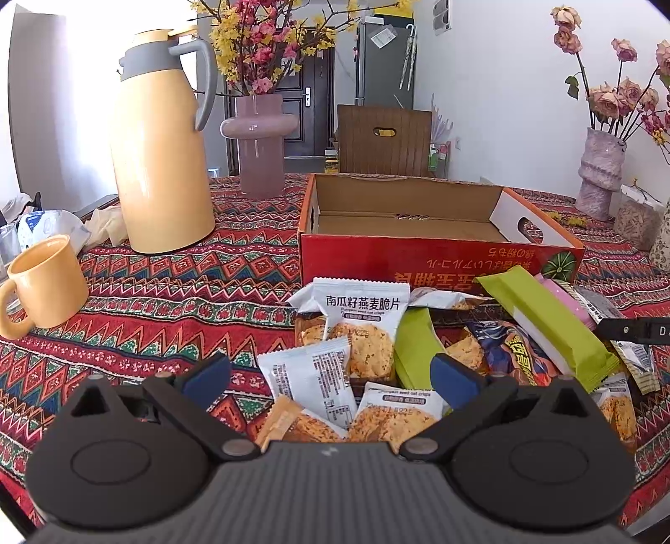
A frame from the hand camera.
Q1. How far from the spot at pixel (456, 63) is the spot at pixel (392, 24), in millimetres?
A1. 1277

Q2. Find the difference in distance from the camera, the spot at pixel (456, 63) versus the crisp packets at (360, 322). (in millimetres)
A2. 1397

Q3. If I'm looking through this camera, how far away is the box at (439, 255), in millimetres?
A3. 274

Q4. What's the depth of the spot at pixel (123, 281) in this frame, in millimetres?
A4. 322

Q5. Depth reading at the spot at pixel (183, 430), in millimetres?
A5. 64

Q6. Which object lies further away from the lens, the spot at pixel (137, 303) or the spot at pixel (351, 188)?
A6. spot at pixel (351, 188)

